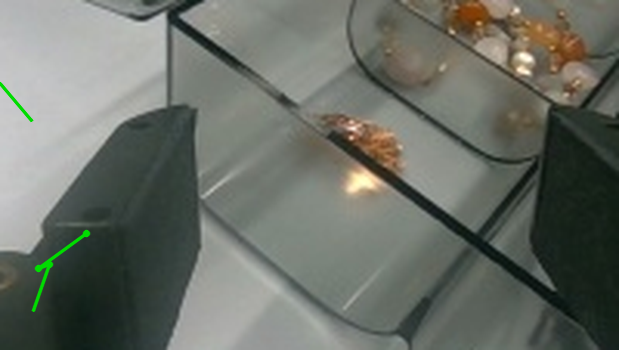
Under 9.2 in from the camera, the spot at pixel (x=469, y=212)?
yes
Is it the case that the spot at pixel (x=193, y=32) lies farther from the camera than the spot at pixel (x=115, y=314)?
yes
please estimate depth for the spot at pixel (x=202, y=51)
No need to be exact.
about 4 in
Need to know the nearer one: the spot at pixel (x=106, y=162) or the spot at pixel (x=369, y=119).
the spot at pixel (x=106, y=162)
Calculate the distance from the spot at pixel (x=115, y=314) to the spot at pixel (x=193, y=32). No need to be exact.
about 2 in
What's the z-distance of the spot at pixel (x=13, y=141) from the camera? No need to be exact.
about 6 in
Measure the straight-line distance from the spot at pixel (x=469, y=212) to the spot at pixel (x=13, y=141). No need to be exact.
about 4 in
